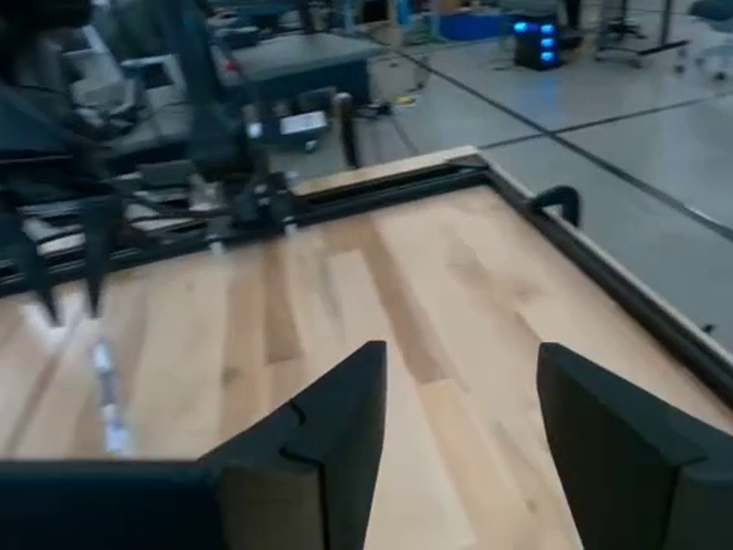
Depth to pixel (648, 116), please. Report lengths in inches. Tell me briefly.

The estimated depth of pixel (648, 116) from the camera is 124.9 in.

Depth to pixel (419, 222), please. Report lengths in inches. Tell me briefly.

The estimated depth of pixel (419, 222) from the camera is 27.5 in.

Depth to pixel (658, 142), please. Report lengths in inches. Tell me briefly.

The estimated depth of pixel (658, 142) from the camera is 110.6 in.

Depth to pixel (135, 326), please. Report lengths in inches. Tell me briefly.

The estimated depth of pixel (135, 326) from the camera is 23.7 in.

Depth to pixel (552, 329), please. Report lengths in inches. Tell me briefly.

The estimated depth of pixel (552, 329) from the camera is 18.6 in.

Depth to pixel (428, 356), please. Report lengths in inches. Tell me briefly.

The estimated depth of pixel (428, 356) from the camera is 18.6 in.

